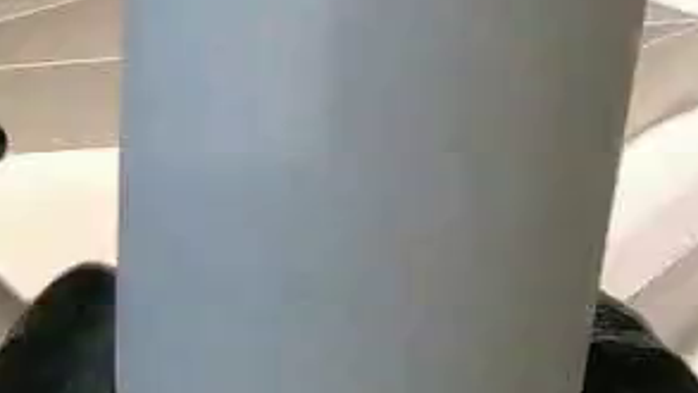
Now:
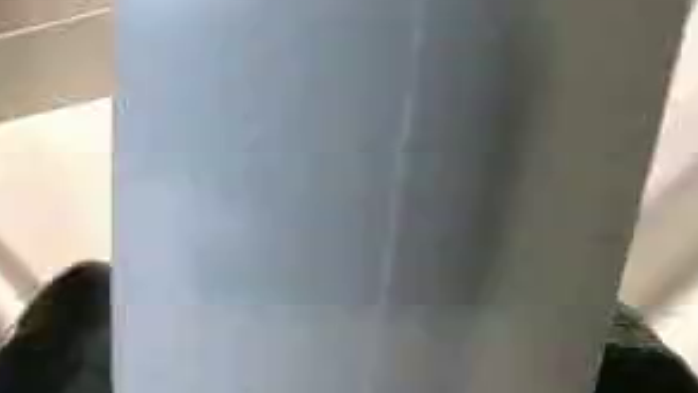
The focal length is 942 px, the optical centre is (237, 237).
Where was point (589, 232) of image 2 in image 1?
on the gripper
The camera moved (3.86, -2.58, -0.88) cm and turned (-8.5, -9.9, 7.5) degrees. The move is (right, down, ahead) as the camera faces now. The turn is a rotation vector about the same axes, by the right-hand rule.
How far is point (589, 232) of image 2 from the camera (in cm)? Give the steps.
Match in image 1: it moves with the camera, so can't triangulate
Depth by eye ~ 6.4 cm
